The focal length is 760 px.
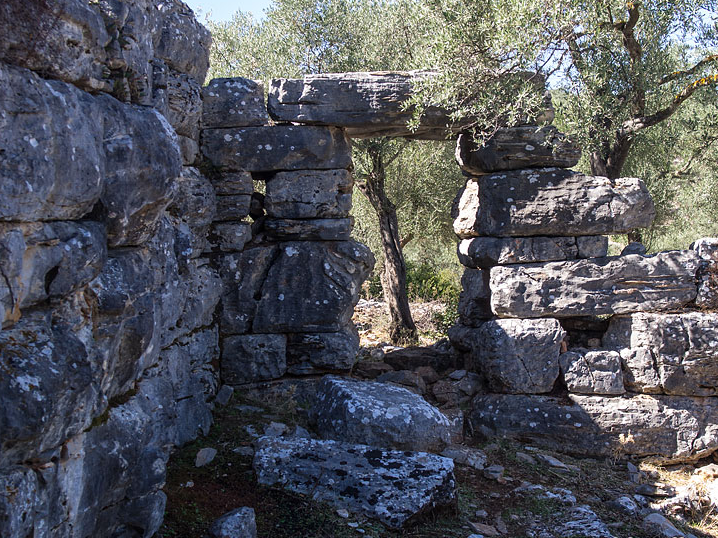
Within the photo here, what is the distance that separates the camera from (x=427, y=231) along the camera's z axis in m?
14.4

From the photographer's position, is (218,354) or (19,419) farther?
(218,354)

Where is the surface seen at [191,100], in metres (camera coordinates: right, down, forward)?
(-1.96, -1.97, 8.95)

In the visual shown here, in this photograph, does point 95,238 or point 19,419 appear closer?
point 19,419

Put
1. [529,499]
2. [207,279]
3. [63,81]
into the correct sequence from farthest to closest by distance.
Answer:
[207,279]
[529,499]
[63,81]

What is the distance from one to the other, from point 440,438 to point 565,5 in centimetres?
469

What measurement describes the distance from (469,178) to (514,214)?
1144 millimetres

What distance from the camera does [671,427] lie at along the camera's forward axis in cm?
930

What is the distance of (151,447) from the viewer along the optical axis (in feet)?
18.3

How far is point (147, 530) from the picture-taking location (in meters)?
5.40

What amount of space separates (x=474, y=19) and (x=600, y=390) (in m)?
4.71

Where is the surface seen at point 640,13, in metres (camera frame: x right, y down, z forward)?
(3.31, -3.00, 9.02)

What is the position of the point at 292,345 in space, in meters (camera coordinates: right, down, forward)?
(-0.87, 1.00, 9.97)

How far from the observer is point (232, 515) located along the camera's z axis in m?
5.98

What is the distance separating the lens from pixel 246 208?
9.84 meters

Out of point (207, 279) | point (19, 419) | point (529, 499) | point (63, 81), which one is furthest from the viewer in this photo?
point (207, 279)

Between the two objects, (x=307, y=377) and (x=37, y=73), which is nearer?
(x=37, y=73)

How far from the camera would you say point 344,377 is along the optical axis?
9695mm

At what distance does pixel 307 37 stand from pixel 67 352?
32.3ft

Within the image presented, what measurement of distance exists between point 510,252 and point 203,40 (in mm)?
4511

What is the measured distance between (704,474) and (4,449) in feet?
25.8

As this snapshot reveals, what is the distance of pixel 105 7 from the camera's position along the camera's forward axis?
5.29 metres

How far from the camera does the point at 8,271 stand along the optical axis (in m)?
4.03
